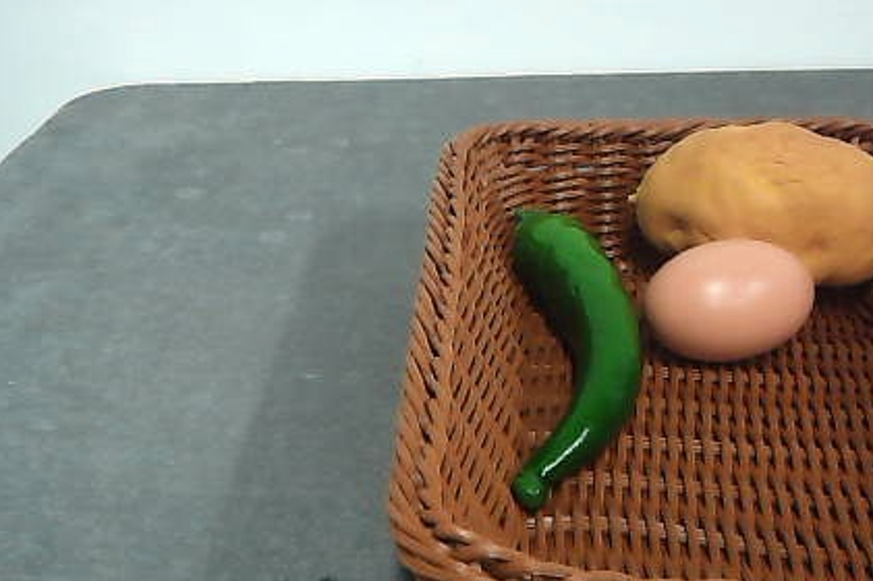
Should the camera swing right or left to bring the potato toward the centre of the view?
right
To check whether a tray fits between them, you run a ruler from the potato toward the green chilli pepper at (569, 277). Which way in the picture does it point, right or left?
left
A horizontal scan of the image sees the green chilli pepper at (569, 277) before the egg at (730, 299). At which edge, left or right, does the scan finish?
right
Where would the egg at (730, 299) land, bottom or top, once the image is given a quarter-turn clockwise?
bottom
